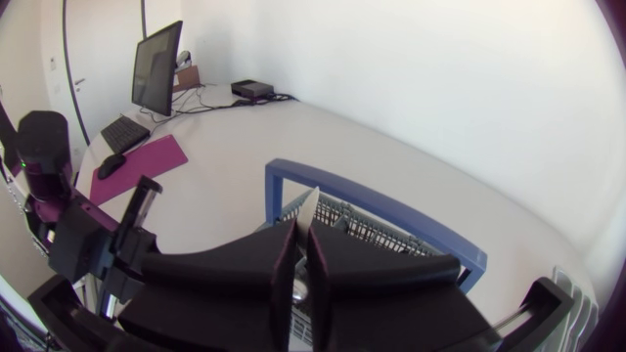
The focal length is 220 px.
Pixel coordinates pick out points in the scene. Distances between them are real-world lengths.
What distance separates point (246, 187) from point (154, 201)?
237mm

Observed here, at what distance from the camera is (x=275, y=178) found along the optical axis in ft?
0.707

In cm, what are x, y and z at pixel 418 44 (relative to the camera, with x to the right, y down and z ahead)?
(33.0, -34.9, 51.4)

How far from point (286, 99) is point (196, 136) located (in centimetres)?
46.0

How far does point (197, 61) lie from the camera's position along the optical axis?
1847 millimetres

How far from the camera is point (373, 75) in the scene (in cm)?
67.3

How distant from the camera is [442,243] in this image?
0.392ft

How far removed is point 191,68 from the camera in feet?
6.097

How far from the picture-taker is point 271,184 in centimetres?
21.8

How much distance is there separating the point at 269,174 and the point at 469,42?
0.602 meters

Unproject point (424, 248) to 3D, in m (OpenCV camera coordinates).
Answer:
(0.145, 0.102, 0.228)

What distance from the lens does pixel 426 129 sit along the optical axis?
23.86 inches

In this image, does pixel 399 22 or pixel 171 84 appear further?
pixel 171 84

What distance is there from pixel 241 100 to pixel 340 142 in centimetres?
56.8

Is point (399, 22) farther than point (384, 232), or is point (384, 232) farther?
point (399, 22)

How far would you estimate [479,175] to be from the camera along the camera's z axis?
0.511 meters

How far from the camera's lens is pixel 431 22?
448 mm

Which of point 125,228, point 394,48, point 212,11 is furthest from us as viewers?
point 212,11

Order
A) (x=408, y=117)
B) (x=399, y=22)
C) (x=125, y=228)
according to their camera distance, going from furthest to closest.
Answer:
(x=408, y=117) > (x=399, y=22) > (x=125, y=228)

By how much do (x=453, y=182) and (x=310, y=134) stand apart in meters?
0.458

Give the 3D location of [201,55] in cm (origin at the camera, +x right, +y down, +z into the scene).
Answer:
(-95.7, -102.0, 172.8)

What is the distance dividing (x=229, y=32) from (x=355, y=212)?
144.3 centimetres
